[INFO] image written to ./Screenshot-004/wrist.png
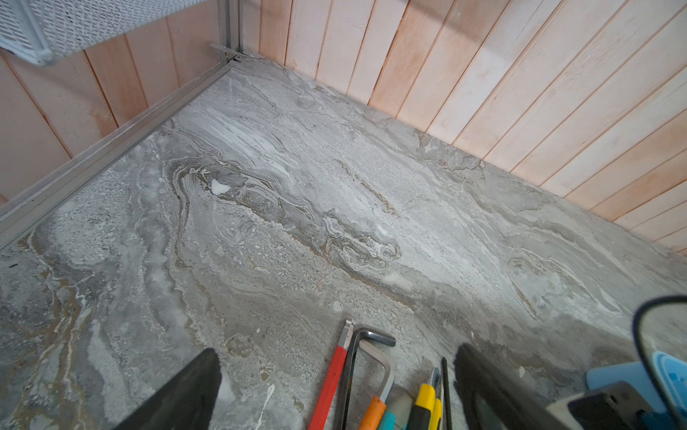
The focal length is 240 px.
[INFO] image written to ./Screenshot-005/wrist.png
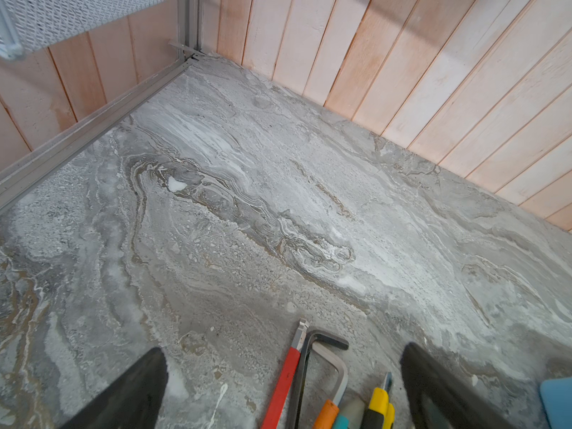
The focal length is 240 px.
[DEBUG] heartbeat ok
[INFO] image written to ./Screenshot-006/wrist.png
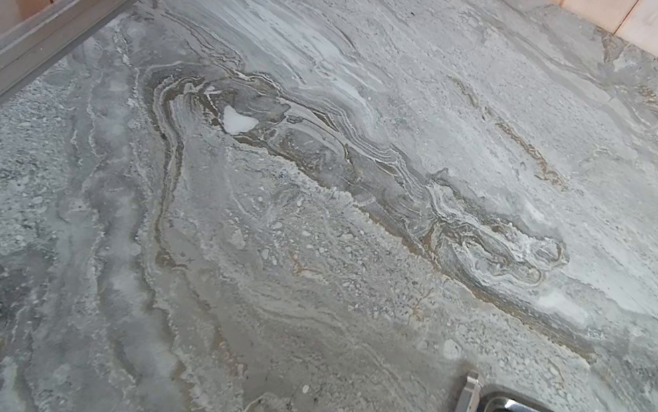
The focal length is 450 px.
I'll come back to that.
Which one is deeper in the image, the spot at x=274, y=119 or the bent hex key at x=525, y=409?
The spot at x=274, y=119.
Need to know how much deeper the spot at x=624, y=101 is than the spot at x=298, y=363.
Approximately 138 mm.
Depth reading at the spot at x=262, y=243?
Approximately 260 mm.
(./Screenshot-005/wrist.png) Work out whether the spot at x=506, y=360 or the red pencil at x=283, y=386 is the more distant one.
The spot at x=506, y=360.
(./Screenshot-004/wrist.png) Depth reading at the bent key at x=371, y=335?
Approximately 234 mm.
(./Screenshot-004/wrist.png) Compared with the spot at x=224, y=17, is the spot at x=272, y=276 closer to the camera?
Yes.
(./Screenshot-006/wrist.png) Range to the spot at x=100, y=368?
Approximately 224 mm.
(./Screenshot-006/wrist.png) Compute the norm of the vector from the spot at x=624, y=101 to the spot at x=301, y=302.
Approximately 343 mm.
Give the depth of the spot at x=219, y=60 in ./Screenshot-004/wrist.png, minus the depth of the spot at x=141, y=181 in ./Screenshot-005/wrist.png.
206 mm.
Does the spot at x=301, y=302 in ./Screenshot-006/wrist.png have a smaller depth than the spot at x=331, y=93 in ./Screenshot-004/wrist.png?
Yes.
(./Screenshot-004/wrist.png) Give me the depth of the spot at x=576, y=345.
Approximately 310 mm.
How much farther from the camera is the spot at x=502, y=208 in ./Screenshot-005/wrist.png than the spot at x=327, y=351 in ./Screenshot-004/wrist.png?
269 mm.
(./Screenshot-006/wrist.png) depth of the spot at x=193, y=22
Approximately 339 mm.
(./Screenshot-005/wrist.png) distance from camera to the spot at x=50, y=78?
Approximately 285 mm.
